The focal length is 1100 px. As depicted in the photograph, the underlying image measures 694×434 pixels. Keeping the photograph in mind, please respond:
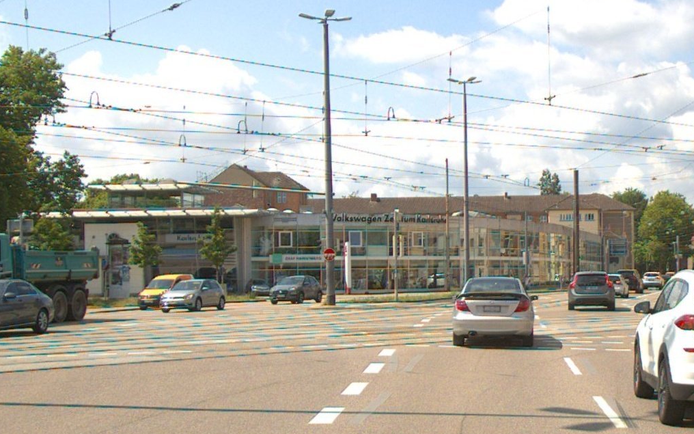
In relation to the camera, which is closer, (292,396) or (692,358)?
(692,358)

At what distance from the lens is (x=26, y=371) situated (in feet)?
59.2

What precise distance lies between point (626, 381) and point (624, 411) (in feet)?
11.7

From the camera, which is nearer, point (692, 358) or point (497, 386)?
point (692, 358)

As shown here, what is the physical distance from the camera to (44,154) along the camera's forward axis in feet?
269

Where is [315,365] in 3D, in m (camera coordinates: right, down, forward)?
(-0.52, 2.37, 18.47)

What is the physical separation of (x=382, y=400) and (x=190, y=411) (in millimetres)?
2456

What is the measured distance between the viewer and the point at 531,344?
72.8 ft

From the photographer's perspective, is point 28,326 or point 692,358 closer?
point 692,358

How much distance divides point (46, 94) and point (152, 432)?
243ft

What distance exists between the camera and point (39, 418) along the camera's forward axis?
40.6 ft

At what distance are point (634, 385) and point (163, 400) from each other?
664cm

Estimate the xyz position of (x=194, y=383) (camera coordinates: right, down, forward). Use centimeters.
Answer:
(-218, 228, 1606)

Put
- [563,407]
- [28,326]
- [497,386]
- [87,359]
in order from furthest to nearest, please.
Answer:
[28,326]
[87,359]
[497,386]
[563,407]

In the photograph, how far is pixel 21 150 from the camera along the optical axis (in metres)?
74.3

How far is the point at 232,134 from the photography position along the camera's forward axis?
32481 mm

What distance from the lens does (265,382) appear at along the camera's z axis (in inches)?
638

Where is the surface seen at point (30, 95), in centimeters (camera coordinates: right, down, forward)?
(-2120, -772, 7776)

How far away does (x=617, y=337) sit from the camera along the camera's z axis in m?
24.7

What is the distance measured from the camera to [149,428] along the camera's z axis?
1153 centimetres

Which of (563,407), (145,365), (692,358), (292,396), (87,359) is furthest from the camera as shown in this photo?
(87,359)

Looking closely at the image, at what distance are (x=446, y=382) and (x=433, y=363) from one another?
2.76 meters

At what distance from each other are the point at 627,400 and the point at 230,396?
515 cm
